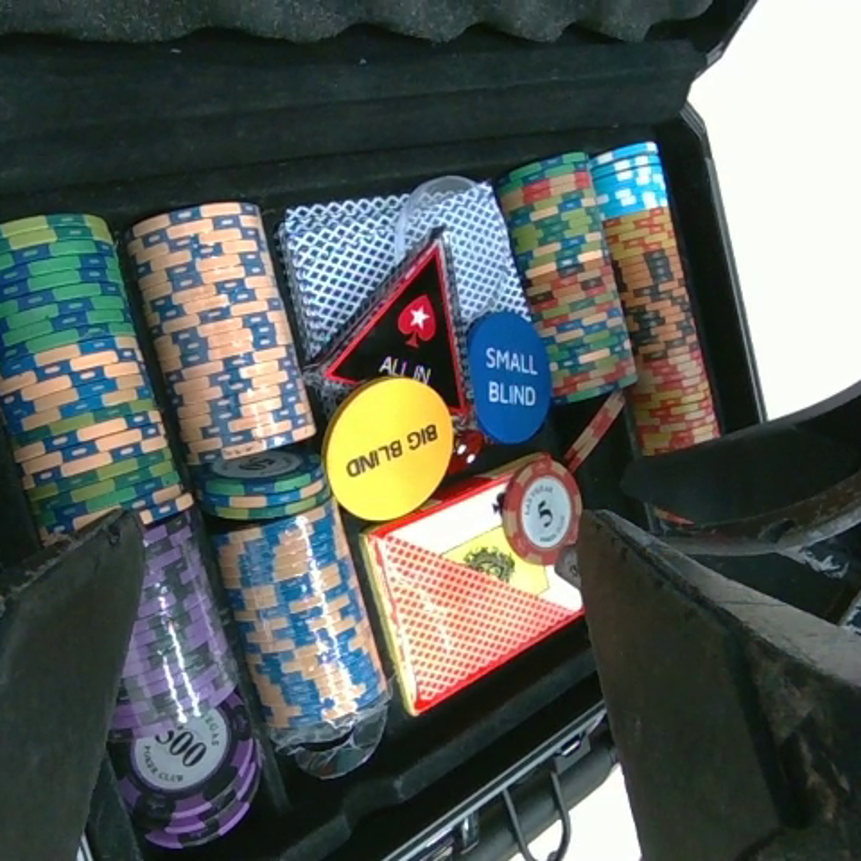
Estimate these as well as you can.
<question>For alignment with the yellow button at (391,422), is a left correction of the hand required?</question>
<answer>nope</answer>
<question>Could you estimate how far the yellow button at (391,422) is from the camera?</question>
<answer>Looks like 24.7 cm.</answer>
<question>how far forward must the claw go to be level with the red chip at (539,510)</question>
<answer>Roughly 8.3 cm.</answer>
<question>Am I, at my fingertips, closer than 30 cm to the case at (126,108)?</question>
<answer>yep</answer>
<question>Determine if the red chip at (539,510) is positioned left of the end effector.</question>
<answer>nope</answer>
